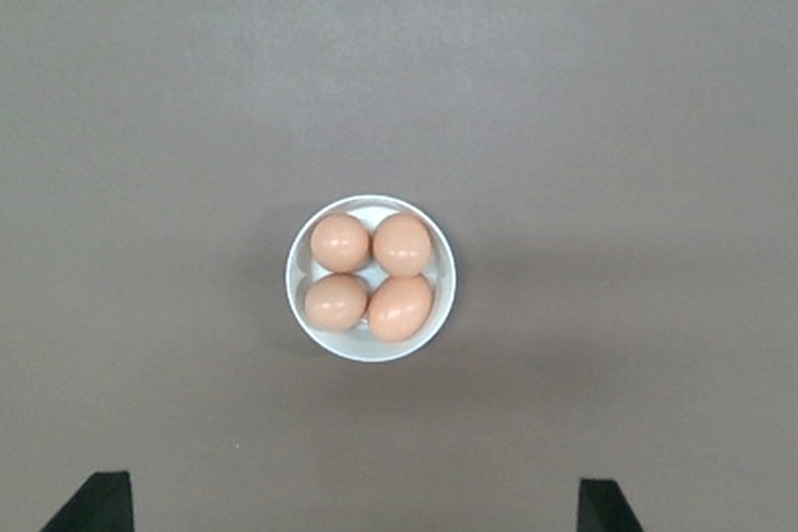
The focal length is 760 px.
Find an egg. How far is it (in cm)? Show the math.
Location: (399, 304)
Endpoints: (399, 278), (399, 341)
Size in pixels = 341 - 278 = 63 px
Real size: about 4.4 cm
Depth = focal length * real size / size in pixels = 760 * 4.4 / 63 = 53.1 cm
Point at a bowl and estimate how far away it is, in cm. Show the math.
Location: (356, 343)
Endpoints: (286, 278), (454, 278)
Size in pixels = 454 - 286 = 168 px
Real size: about 12.0 cm
Depth = focal length * real size / size in pixels = 760 * 12.0 / 168 = 54.3 cm
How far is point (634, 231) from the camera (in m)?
0.575
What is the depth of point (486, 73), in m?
0.560
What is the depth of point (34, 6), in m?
0.556
